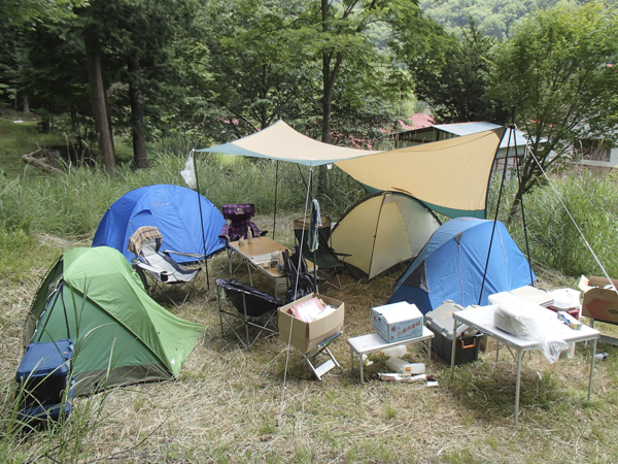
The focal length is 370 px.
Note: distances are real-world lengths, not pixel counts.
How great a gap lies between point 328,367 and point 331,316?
0.43 meters

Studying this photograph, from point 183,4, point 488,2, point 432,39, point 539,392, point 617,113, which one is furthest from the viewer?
point 488,2

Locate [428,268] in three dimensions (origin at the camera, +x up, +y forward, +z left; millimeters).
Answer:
(-354, 3631, -1162)

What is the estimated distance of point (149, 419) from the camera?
96.1 inches

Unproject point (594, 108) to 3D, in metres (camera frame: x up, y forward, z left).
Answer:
(1.70, 5.16, -3.94)

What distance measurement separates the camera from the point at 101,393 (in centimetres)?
266

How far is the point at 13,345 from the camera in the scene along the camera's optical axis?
3.16 metres

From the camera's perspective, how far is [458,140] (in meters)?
3.54

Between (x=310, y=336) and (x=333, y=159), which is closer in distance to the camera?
(x=310, y=336)

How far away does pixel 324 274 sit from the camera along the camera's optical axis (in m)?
4.83

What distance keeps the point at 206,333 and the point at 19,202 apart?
12.5 feet

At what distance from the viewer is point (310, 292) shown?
11.9 feet

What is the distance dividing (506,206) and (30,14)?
7408mm

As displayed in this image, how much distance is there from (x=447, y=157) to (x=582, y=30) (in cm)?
299

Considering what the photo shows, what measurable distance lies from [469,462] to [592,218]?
13.5 feet

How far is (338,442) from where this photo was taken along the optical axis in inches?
89.0

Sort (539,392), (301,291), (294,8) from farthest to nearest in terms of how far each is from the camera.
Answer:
(294,8)
(301,291)
(539,392)

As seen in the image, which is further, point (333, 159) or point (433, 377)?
point (333, 159)

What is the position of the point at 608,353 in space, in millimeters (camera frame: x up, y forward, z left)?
(-1002, 3104, -2476)

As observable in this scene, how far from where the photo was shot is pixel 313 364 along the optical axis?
3064 mm

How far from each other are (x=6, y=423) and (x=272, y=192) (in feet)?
20.4

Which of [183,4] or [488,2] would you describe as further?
[488,2]

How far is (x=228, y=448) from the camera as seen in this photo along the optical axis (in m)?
2.23
